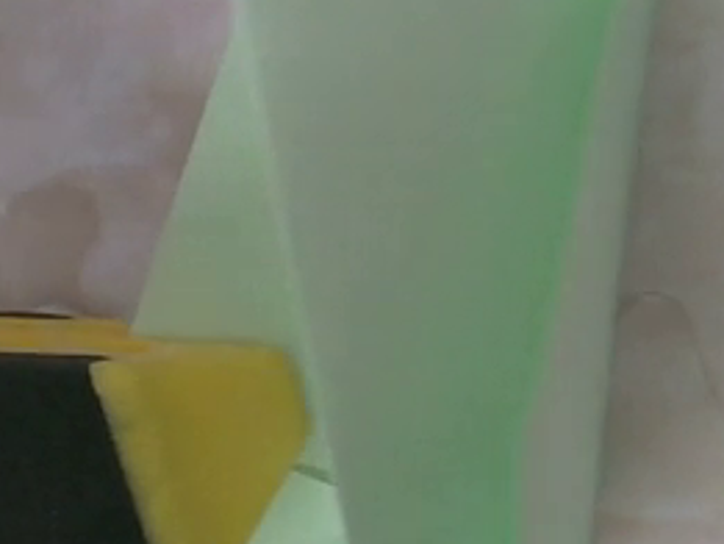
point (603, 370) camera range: 148 mm.
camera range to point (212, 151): 180 mm.
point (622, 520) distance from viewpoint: 147 mm.
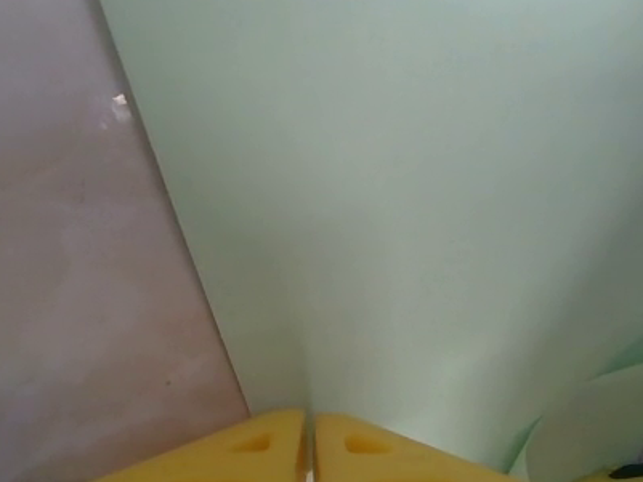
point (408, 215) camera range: 96 mm.
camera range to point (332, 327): 94 mm.
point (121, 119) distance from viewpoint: 72 mm.
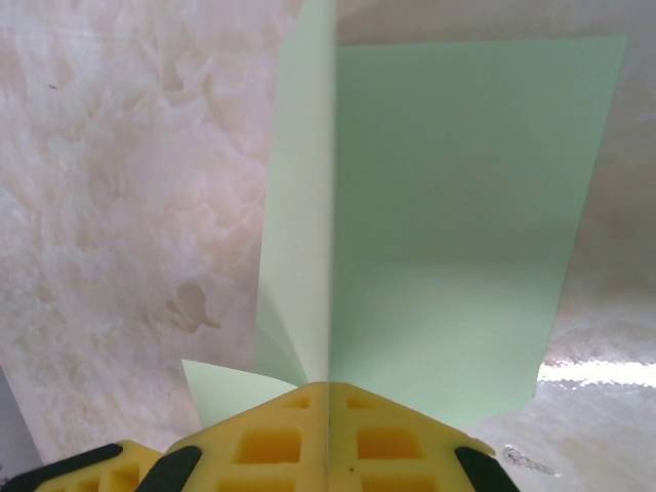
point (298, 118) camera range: 133 mm.
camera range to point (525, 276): 106 mm.
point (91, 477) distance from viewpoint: 130 mm.
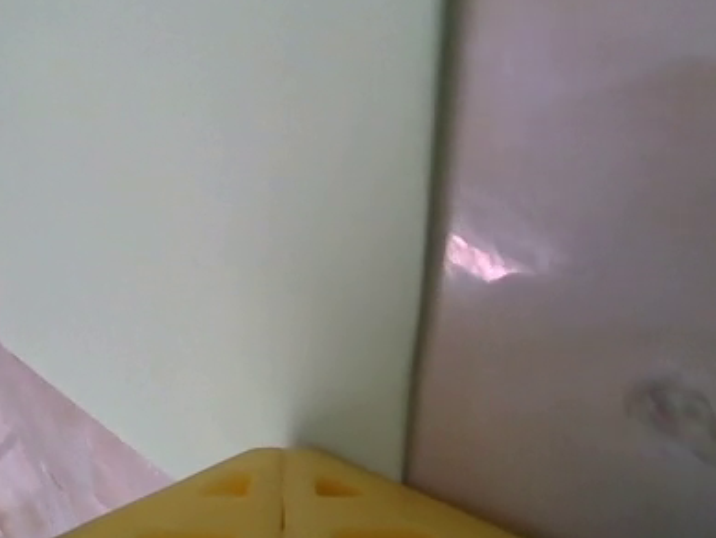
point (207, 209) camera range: 92 mm.
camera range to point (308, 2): 72 mm.
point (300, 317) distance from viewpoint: 86 mm.
